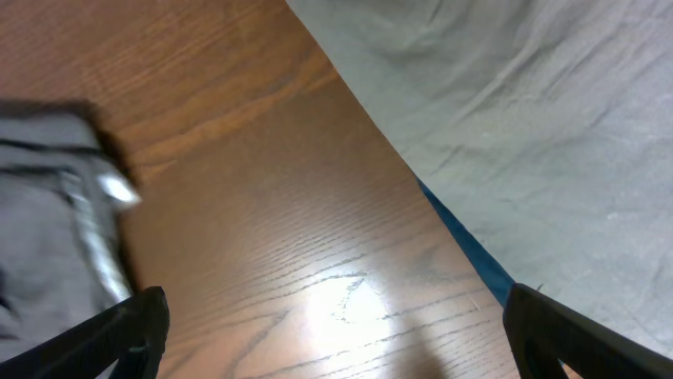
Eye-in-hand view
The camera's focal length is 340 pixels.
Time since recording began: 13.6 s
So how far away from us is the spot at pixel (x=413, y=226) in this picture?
32.3 cm
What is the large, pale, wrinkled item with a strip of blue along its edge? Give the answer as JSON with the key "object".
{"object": "cloth"}
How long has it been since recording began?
It has been 13.6 seconds since recording began.
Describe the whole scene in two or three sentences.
A large, wrinkled grey cloth with a strip of blue at its edge covers the right side of a brown wooden surface, and a darker grey fabric item lies at the left. Two black gripper fingers reach in from the bottom corners. Light reflects brightly off the wood between them.
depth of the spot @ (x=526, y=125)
29.6 cm
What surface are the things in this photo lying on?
A brown wooden surface
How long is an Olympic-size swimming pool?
An Olympic-size swimming pool is 50 metres long.
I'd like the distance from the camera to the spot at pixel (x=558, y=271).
31.6 cm
